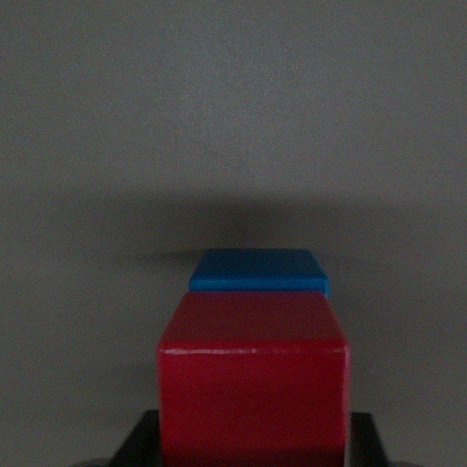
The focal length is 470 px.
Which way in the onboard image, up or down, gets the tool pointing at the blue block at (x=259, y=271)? up
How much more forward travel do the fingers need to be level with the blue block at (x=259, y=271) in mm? 15
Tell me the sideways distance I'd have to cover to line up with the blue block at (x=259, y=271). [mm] left 1
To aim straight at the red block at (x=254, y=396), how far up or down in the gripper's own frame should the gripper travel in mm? up 30
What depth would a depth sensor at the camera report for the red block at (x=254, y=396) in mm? 122
